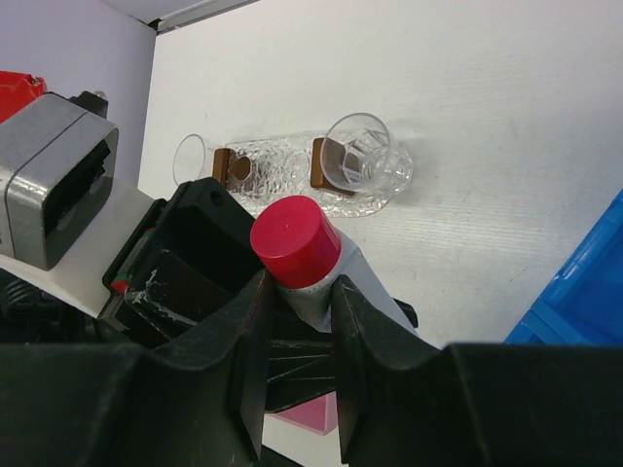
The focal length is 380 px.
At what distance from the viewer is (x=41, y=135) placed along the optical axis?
0.109m

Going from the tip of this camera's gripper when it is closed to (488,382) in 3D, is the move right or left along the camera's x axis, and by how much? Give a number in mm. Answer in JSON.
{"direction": "right", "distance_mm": 18}

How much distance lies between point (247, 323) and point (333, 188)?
382 millimetres

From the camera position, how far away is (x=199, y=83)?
2.341 ft

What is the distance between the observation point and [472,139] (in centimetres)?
42.9

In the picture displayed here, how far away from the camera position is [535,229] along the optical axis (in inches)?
15.23

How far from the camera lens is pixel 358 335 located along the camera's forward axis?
3.29 inches

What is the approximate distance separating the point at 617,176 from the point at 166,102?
738 millimetres

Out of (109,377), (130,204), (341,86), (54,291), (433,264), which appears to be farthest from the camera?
(341,86)

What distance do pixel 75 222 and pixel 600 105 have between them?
0.446 m

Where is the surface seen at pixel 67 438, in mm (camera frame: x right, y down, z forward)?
(-18, 15, 28)

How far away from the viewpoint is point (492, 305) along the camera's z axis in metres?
0.404

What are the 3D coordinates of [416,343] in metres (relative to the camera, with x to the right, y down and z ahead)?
(0.022, 0.023, 0.078)

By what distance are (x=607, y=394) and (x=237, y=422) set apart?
57mm

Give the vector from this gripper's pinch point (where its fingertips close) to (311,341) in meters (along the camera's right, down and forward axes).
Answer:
(0.004, 0.029, 0.017)

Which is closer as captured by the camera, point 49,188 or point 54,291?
point 49,188

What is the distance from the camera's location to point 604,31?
368 mm

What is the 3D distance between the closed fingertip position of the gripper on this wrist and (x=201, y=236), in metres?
0.053

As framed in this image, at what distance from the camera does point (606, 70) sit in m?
0.364

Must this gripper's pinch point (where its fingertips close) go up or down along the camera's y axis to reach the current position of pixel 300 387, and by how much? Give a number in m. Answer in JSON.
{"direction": "down", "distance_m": 0.056}

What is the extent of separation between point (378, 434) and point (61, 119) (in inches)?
4.79

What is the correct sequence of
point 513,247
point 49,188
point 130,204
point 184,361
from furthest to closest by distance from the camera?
point 513,247, point 130,204, point 49,188, point 184,361

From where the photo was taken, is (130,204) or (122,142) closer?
(130,204)

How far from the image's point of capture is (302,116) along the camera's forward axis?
22.42 inches

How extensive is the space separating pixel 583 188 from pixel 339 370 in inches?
14.73

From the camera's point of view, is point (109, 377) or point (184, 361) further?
point (184, 361)

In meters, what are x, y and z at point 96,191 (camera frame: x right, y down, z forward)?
(-0.078, -0.015, 0.139)
